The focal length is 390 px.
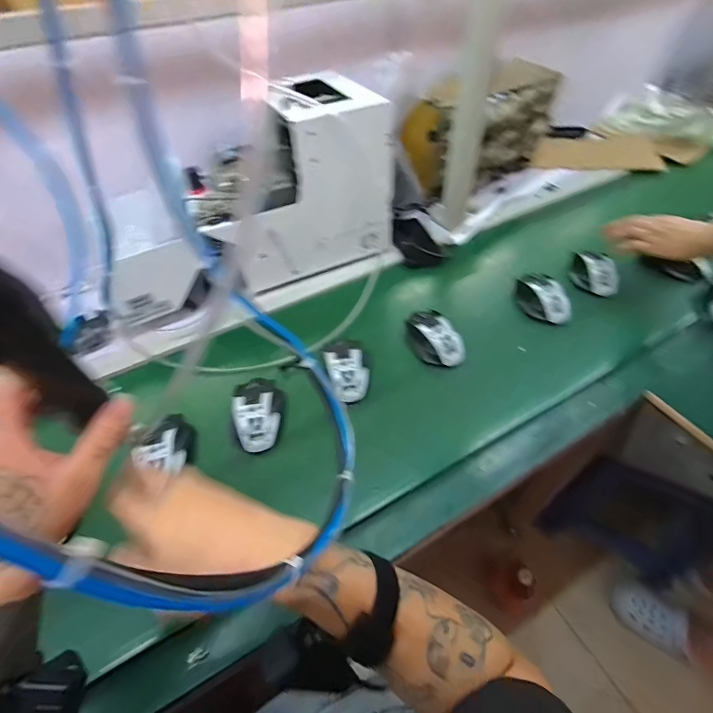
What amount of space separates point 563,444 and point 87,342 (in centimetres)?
76.0

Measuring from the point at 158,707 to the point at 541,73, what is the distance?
3.968ft

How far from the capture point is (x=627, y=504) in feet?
3.736

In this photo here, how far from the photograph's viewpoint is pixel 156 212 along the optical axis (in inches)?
23.80

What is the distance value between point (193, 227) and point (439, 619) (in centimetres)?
60.7

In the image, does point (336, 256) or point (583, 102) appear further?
point (583, 102)

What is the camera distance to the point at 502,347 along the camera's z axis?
2.146 feet

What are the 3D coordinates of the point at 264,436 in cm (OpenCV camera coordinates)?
(-12.7, 11.0, 53.7)

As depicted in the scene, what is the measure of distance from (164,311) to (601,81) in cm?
154.0

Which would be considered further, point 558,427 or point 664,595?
point 664,595

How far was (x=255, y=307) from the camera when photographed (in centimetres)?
71.6

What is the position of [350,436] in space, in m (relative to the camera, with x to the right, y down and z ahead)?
(-0.006, 0.074, 0.358)

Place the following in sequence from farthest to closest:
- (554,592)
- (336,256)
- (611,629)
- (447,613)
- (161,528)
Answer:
1. (554,592)
2. (611,629)
3. (336,256)
4. (447,613)
5. (161,528)

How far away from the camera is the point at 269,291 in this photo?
0.731 m

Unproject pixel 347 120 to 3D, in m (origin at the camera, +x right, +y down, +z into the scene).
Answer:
(-0.014, -0.367, 0.604)

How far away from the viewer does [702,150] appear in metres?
1.049

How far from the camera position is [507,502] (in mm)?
1162

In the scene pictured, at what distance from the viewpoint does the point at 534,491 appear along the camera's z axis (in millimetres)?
1103

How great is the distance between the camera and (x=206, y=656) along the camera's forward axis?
389 millimetres

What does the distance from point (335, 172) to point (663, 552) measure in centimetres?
121.2

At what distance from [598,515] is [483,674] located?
975 mm

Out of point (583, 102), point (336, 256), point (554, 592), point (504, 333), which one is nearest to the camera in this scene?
point (504, 333)

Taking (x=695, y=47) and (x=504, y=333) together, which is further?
(x=695, y=47)
